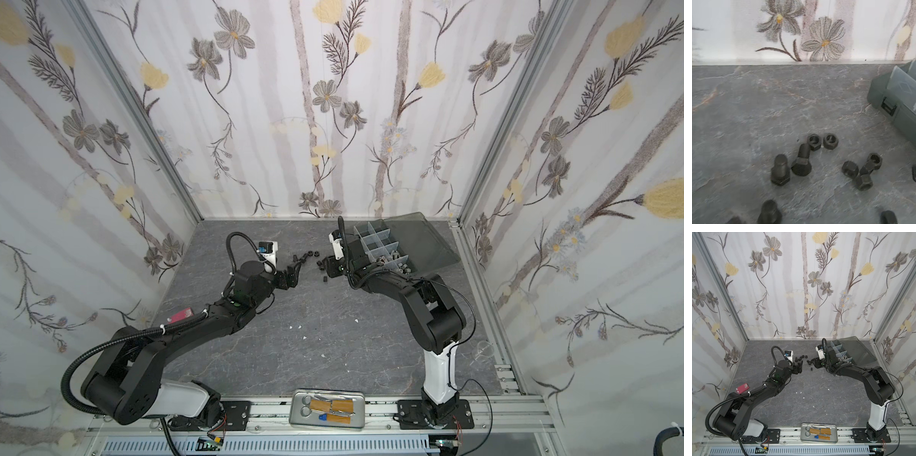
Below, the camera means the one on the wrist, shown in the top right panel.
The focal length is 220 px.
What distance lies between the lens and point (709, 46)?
1.490 ft

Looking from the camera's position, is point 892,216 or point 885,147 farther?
point 885,147

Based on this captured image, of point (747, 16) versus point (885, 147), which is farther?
point (747, 16)

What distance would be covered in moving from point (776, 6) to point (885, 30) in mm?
257

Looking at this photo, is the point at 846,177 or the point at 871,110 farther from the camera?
the point at 871,110

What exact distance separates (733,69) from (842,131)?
0.23 m

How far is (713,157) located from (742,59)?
0.23 meters

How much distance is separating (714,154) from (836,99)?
0.703 feet

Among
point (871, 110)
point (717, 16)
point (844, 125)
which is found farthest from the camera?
point (717, 16)

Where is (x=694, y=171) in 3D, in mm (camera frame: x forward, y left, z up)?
(295, 130, -68)

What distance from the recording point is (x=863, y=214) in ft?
0.88

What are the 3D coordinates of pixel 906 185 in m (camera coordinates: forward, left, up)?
(0.296, -0.151, -0.100)

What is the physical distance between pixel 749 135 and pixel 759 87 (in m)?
0.10

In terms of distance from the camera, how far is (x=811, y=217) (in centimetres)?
26.4

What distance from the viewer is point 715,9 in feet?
1.35

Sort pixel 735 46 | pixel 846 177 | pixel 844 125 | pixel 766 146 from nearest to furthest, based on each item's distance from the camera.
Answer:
pixel 846 177 < pixel 766 146 < pixel 844 125 < pixel 735 46

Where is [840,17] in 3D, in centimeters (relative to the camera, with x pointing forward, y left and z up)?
(45.3, -8.2, 19.1)

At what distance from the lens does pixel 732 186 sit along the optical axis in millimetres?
285

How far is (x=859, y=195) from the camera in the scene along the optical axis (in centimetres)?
28.3

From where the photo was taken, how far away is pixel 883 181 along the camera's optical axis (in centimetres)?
29.8

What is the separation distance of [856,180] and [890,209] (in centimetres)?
5.7

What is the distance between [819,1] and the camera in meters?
0.43

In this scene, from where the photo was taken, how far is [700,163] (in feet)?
1.00
